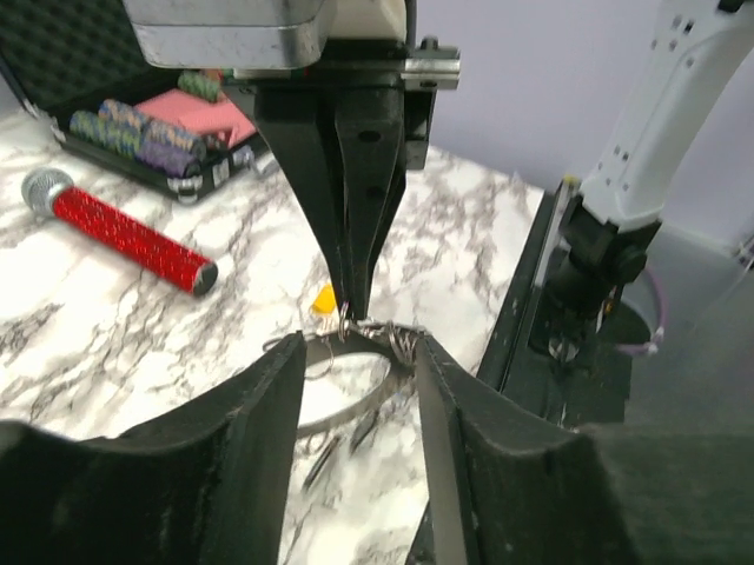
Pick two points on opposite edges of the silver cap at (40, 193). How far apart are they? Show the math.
Real size ~ 4.8 cm
Edges: (31, 208), (56, 169)
Size in pixels = sqrt((56 - 31)**2 + (208 - 169)**2) = 46 px
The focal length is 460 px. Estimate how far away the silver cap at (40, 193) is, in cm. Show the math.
Depth = focal length * real size / size in pixels = 460 * 4.8 / 46 = 48.0 cm
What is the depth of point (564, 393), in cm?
46.5
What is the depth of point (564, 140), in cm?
73.8
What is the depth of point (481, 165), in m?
0.768
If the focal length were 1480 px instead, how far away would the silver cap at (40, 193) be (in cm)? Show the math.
Depth = focal length * real size / size in pixels = 1480 * 4.8 / 46 = 154.4 cm
